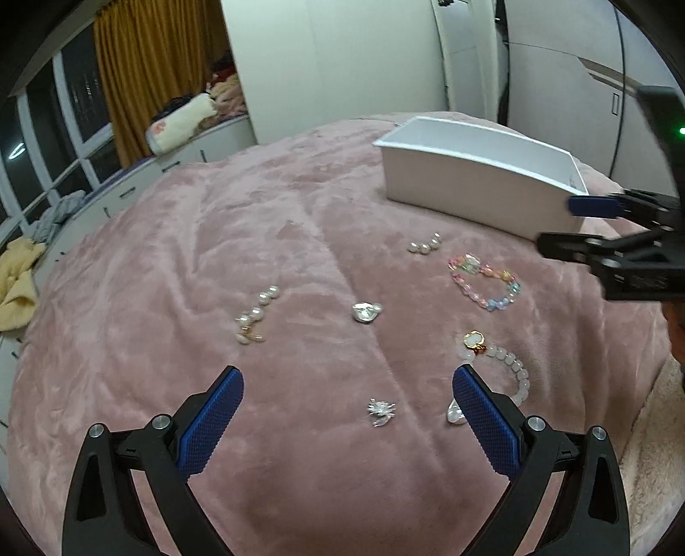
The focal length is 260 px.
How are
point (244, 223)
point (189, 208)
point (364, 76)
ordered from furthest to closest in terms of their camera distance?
point (364, 76) → point (189, 208) → point (244, 223)

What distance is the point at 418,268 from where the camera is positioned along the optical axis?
0.894 feet

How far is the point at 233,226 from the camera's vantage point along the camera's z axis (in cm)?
34.3

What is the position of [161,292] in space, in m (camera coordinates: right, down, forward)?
(-0.219, -0.002, 0.257)

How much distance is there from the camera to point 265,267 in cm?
27.9

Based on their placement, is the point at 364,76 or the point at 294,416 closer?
the point at 294,416

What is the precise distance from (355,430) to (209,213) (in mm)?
409

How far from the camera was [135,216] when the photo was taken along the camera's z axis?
0.392m

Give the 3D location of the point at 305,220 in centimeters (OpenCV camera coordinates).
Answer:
(-5.6, -10.4, 35.4)

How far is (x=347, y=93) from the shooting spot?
1088 mm

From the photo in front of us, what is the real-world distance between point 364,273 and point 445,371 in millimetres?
132

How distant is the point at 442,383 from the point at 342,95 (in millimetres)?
1433

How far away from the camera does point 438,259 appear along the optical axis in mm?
279

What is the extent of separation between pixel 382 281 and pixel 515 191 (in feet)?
0.659

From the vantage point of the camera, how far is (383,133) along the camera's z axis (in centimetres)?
56.3

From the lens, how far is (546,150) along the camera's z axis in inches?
11.28

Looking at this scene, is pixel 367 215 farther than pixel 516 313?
Yes

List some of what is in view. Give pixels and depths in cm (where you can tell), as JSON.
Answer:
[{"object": "pale bead bracelet", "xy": [510, 368]}, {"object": "pearl strand", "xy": [257, 314]}, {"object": "silver pendant", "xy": [365, 312], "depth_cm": 24.0}, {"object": "small silver charm", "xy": [380, 411], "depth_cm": 17.5}]
